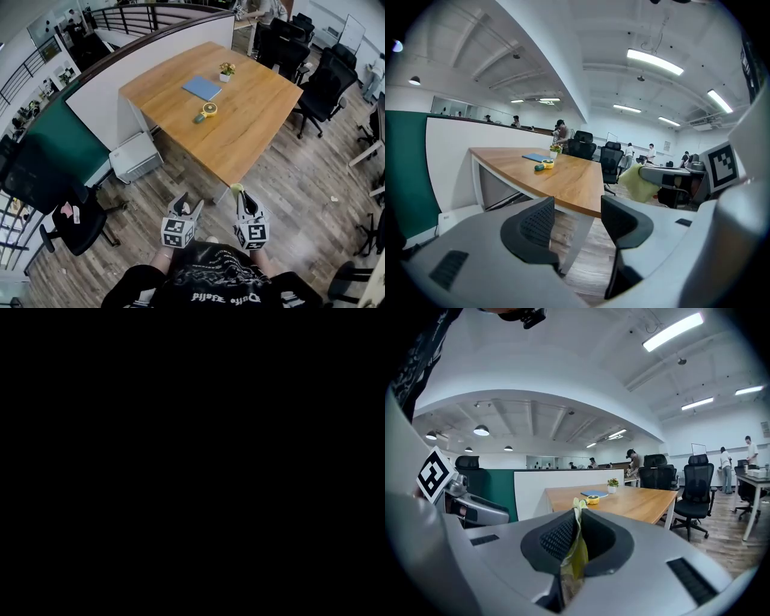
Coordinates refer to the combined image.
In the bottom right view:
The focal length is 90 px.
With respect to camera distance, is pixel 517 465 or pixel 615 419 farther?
pixel 517 465

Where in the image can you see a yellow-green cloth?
(577, 549)

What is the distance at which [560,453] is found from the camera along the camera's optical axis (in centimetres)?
519.7

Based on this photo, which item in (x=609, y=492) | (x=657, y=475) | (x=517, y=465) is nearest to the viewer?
(x=609, y=492)

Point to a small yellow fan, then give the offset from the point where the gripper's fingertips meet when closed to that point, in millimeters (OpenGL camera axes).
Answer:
(592,500), offset (93, -185, -444)

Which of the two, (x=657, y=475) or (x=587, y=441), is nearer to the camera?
(x=657, y=475)

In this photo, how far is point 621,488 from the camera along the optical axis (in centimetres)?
103.2

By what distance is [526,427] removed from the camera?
4.234 m

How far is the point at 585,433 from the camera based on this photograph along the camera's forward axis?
5.141 metres

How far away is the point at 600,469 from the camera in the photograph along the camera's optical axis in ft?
4.751

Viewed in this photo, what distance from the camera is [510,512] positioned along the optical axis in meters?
0.909

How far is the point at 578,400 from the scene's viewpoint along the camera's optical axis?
1.483 metres

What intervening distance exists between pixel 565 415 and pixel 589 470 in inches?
136.57

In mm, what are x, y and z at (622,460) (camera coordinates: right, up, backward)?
(2712, 188, -5328)

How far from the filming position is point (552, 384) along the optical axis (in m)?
1.289

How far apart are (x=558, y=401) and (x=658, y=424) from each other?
14.943 ft

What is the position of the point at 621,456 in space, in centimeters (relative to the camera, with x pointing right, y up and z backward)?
(265.1, 42.1, -545.1)

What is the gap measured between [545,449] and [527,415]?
83.52 inches

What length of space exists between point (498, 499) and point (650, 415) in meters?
5.098
